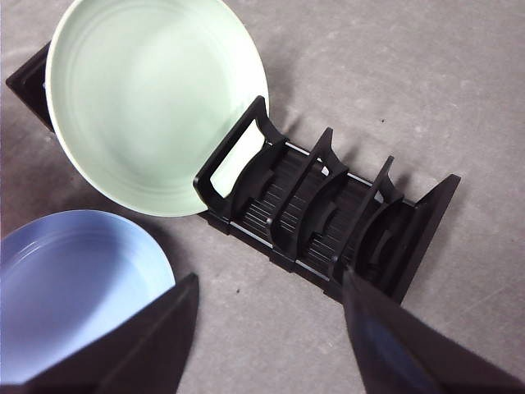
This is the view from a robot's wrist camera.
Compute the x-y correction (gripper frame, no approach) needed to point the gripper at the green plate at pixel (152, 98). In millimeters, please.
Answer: left by 102 mm, up by 34 mm
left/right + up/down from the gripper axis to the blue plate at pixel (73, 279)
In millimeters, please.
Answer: left by 179 mm, down by 122 mm
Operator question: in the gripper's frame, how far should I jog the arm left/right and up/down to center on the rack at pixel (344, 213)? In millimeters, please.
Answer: right by 73 mm, down by 73 mm
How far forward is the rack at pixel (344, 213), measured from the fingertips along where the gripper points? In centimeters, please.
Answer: 22.2 cm
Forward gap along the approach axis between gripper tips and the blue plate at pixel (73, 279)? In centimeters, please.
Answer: 18.5 cm
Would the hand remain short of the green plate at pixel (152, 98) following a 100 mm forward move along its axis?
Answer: yep
